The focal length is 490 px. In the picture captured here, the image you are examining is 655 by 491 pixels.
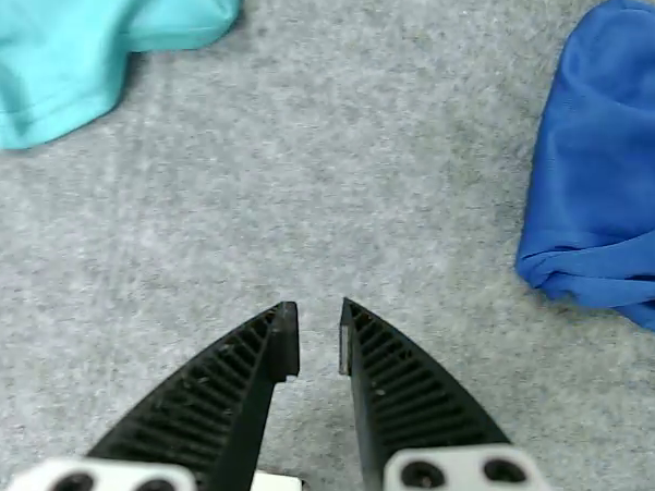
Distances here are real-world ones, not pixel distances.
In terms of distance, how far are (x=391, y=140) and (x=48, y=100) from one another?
167 millimetres

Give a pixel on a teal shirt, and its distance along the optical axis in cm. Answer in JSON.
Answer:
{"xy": [77, 46], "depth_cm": 22.0}

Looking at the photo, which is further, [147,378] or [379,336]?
[147,378]

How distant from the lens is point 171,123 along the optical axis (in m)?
0.24

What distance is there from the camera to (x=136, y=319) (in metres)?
0.27

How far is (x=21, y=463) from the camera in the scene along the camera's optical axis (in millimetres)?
285

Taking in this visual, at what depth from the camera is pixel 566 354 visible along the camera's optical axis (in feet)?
0.92

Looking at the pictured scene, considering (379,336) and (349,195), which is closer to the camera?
(379,336)

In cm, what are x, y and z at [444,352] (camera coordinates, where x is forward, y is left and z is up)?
(27.8, -6.4, -5.9)

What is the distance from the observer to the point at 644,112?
0.798ft

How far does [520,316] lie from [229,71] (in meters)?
0.20

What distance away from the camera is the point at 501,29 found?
9.46 inches

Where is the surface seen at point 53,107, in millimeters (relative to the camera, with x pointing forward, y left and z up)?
(233, 131, 66)

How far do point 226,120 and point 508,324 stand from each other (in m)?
0.18

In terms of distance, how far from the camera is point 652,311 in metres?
0.27

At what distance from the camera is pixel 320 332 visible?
27.3cm

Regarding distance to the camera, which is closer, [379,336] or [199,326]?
[379,336]

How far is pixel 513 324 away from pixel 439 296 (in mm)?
44
